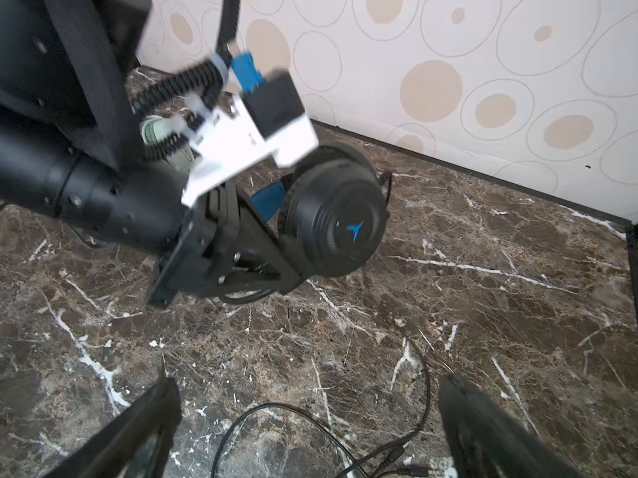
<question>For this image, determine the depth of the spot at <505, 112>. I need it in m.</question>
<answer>That's 0.46 meters.</answer>
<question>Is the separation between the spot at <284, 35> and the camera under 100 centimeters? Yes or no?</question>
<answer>yes</answer>
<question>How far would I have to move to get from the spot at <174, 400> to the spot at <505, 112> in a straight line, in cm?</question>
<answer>Around 57 centimeters.</answer>
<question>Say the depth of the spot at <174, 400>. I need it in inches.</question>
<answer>Roughly 4 inches from the viewpoint.</answer>
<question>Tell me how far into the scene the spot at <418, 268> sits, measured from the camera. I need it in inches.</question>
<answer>It's 17 inches away.</answer>
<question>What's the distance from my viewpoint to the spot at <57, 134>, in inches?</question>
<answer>It's 5 inches away.</answer>
